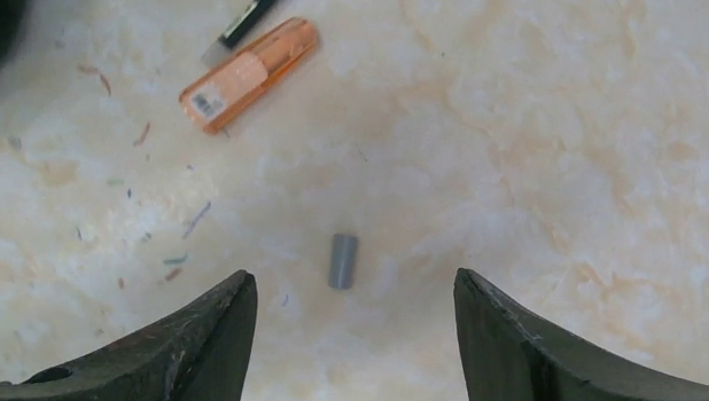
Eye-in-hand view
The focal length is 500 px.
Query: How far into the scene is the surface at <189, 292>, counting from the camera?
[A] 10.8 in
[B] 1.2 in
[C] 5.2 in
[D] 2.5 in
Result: [A]
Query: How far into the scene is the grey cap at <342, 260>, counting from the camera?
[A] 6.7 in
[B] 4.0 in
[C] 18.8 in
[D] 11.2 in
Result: [D]
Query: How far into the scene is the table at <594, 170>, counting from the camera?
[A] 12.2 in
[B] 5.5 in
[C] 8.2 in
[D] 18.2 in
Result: [A]
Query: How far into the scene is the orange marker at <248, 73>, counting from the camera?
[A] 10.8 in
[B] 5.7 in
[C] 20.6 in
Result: [A]
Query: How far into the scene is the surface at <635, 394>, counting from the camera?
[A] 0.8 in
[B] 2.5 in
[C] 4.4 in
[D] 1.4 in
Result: [B]
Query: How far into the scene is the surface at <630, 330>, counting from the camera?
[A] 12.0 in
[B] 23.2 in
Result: [A]
